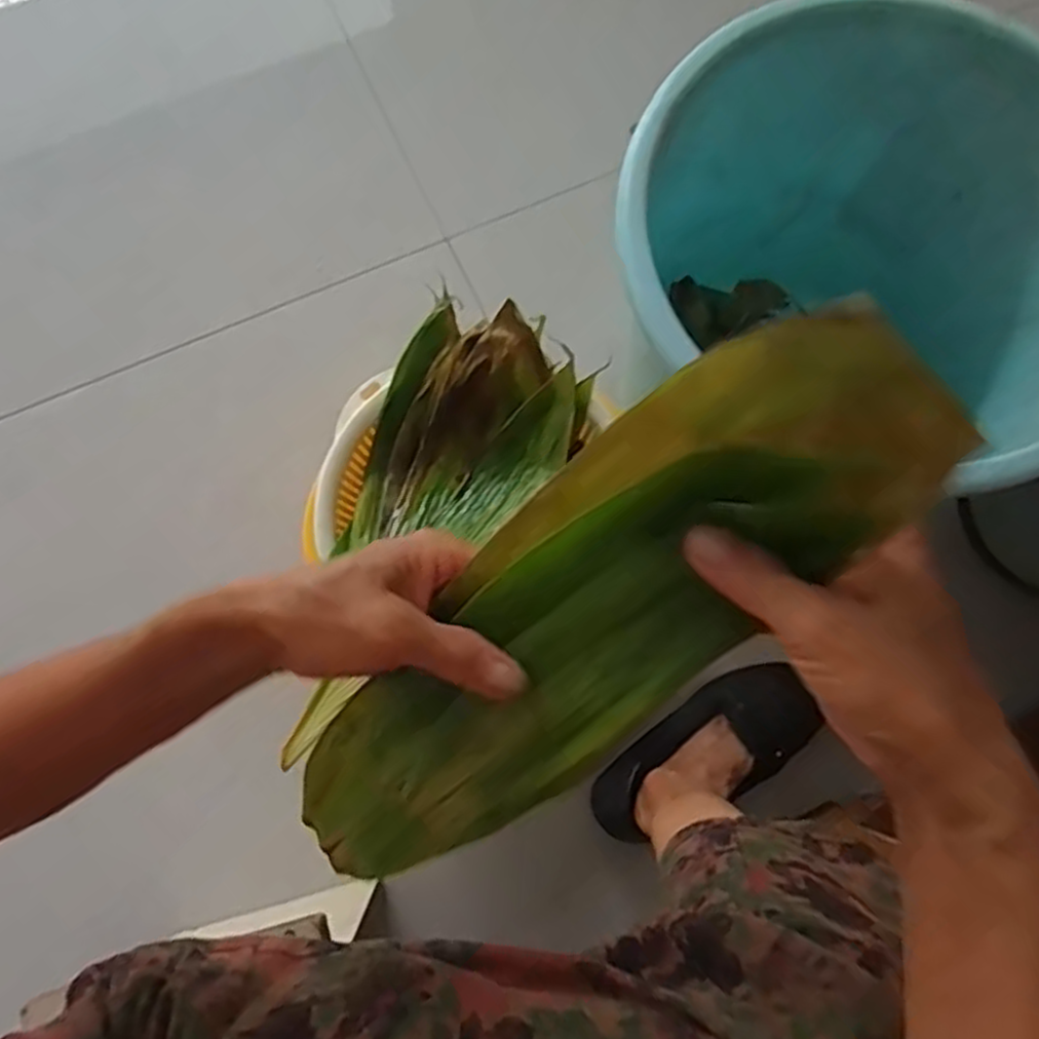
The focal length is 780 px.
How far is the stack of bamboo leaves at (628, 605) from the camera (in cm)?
30.3
